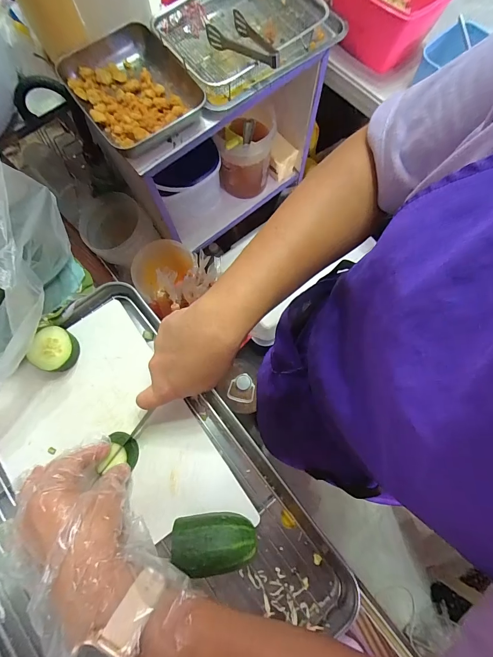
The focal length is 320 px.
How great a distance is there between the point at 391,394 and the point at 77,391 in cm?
30.7

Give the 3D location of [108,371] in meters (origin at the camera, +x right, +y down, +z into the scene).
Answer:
(-0.148, 0.046, 0.341)

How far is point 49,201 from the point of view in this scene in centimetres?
37.1

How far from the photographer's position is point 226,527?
26.9 centimetres

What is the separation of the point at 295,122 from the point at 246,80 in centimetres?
24.7

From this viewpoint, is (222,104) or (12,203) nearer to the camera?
(12,203)

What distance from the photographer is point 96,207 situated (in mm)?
838

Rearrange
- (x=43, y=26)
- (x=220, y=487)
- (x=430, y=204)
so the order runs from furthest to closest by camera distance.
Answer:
(x=43, y=26) > (x=220, y=487) > (x=430, y=204)

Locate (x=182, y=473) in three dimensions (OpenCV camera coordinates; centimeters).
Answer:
(-6.4, 14.5, 31.8)

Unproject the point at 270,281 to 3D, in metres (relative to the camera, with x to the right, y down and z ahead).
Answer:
(0.019, -0.037, 0.250)

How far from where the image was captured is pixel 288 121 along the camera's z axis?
0.809 metres

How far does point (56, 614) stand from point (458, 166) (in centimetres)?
36.5

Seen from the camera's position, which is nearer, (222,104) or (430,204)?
(430,204)

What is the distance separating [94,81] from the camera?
621 mm

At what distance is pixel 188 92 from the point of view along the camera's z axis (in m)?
0.596

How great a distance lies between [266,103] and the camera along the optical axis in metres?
0.719

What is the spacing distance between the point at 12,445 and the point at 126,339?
0.503 ft

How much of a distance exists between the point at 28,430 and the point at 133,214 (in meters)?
0.681

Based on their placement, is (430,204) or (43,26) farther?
(43,26)

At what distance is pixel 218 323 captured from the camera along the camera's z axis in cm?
24.2

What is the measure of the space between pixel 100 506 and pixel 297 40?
0.823 m

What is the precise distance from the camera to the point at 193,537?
264 mm

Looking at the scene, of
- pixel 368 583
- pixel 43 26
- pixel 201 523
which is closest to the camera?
pixel 201 523
